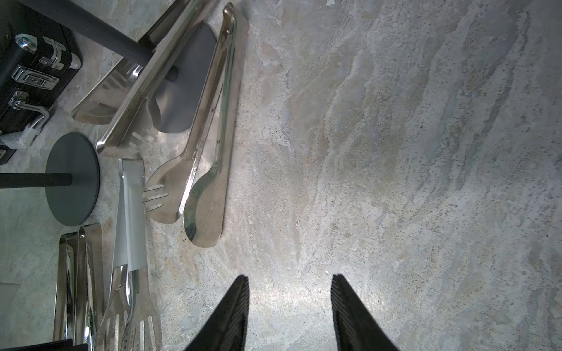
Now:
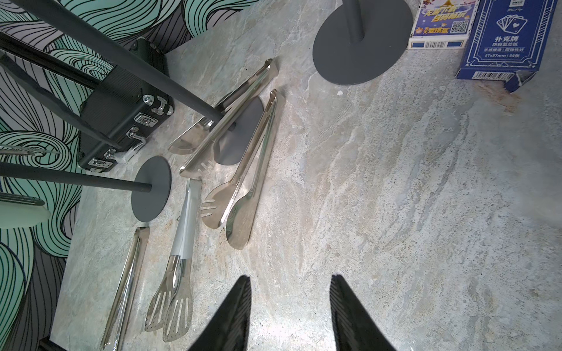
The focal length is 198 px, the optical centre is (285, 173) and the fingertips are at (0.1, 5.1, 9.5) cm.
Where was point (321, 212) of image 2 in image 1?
[319, 181]
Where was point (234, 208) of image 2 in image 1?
[193, 192]
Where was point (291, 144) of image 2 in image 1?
[264, 90]
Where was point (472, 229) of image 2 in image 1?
[535, 178]
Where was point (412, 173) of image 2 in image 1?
[446, 110]
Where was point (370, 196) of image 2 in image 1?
[388, 151]
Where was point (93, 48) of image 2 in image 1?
out of view
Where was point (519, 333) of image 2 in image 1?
out of view
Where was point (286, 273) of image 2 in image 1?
[279, 267]
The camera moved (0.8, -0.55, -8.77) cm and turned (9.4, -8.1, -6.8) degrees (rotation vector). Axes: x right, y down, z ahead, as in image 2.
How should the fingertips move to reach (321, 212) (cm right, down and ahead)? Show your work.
Match in image 1: (319, 181)
Lens distortion: small
With the camera's turn undone = (319, 181) rotated by (-9.4, 8.1, 6.8) degrees = (347, 221)
Shift in x = 347 - 321 = 26 px
Pixels from centre = 347 - 285 = 62 px
Depth = (focal length * move right - pixels from centre * move ahead) / shift = (198 * 0.8 - 62 * (-8.77)) / 26 = (158.4 - (-543.74)) / 26 = 702.14 / 26 = 27.0 cm
Right of the camera ≈ 4.8 cm
Down from the camera ≈ 4.9 cm
From the fingertips = (right, down, depth) - fingertips = (4.8, 4.9, 27.0) - (0.1, 5.1, 9.5) = (4.7, -0.2, 17.5) cm
Between the fingers? no
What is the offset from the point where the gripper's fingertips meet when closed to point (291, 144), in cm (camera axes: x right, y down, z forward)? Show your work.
Match in image 1: (264, 90)
Lens distortion: small, but non-square pixels can throw off triangulation
Depth ≈ 31.5 cm
Right of the camera ≈ 0.8 cm
Down from the camera ≈ -4.4 cm
From the fingertips = (right, down, depth) - fingertips = (0.8, -4.4, 31.5) - (0.1, 5.1, 9.5) = (0.7, -9.5, 22.0) cm
Between the fingers? no
